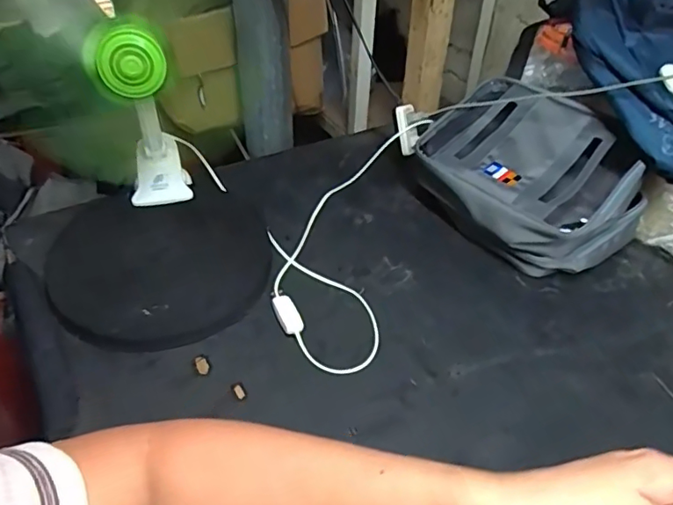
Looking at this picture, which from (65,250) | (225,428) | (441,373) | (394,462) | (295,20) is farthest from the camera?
(295,20)

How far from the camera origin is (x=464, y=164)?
0.77 m

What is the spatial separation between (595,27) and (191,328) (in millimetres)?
672

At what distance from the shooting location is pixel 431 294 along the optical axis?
70.2cm

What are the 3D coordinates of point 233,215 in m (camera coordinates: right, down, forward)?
(-0.146, -0.053, 0.753)

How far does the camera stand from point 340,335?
2.078ft

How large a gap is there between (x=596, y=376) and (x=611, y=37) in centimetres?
46.0

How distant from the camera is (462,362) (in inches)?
24.51

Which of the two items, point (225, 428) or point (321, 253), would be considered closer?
point (225, 428)

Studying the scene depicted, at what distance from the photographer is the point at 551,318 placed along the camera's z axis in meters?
0.69

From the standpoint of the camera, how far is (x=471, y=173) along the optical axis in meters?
0.75

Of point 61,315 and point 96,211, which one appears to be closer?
point 61,315

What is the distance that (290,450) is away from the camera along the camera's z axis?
302 mm

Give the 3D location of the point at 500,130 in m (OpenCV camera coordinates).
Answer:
(0.247, -0.184, 0.805)

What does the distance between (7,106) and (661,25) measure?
1.44m

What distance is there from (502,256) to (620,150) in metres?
0.21

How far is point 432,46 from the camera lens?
1.20 metres

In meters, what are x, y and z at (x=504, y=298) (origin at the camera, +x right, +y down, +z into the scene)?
(0.221, 0.061, 0.701)

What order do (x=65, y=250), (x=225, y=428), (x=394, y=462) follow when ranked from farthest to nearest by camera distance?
(x=65, y=250) > (x=225, y=428) > (x=394, y=462)

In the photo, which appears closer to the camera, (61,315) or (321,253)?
(61,315)

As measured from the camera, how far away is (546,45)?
84.4 centimetres

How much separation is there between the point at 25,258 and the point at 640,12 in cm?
89.7
